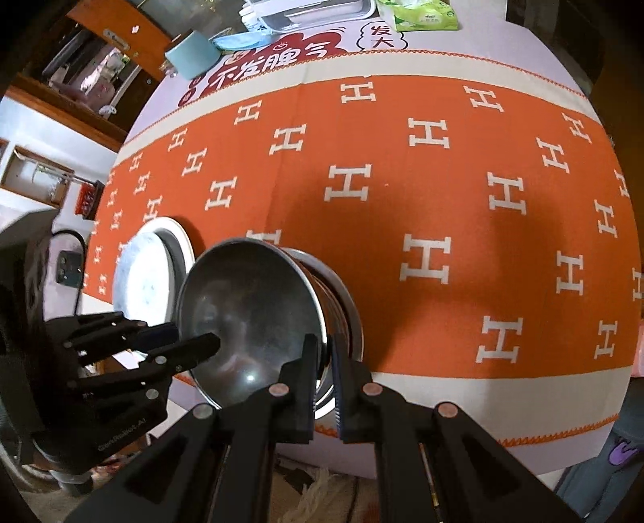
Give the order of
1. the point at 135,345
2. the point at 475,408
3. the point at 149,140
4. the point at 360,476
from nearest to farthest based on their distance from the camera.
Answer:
the point at 135,345 → the point at 475,408 → the point at 360,476 → the point at 149,140

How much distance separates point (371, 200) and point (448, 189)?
0.081m

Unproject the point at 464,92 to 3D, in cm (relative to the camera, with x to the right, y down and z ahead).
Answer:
(18.6, -24.3, 21.4)

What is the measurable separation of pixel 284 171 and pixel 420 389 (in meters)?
0.274

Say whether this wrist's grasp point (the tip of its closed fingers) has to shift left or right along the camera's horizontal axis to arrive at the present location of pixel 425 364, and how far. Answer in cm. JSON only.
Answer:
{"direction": "right", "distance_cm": 9.1}

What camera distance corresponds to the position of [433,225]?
0.213 metres

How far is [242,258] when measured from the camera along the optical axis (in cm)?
15.1

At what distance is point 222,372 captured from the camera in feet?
0.494

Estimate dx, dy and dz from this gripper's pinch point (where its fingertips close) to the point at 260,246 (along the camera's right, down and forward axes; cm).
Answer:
(-3.7, -5.4, 0.9)

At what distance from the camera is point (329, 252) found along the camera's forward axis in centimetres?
24.0

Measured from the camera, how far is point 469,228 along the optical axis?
0.201 m

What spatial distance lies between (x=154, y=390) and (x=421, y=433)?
0.123m

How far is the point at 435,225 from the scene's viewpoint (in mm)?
212

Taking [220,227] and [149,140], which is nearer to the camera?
[220,227]

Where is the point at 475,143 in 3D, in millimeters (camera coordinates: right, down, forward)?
(171, -149, 206)

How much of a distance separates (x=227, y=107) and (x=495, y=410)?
0.565 metres

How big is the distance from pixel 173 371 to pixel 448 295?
0.221m

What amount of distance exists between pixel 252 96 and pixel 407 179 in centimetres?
29.9

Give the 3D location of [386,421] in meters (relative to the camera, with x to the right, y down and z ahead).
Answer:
(0.019, 0.043, 0.062)

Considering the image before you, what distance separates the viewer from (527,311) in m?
0.173

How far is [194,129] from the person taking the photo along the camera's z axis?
0.349 meters

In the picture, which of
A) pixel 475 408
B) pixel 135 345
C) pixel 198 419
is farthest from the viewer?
pixel 475 408

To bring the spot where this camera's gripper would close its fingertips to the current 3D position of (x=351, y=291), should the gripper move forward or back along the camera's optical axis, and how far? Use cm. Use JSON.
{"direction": "forward", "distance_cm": 9.9}

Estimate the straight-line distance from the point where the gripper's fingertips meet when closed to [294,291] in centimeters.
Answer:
3.6

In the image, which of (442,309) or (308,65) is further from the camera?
(308,65)

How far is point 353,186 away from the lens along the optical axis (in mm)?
242

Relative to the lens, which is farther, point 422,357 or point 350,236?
point 350,236
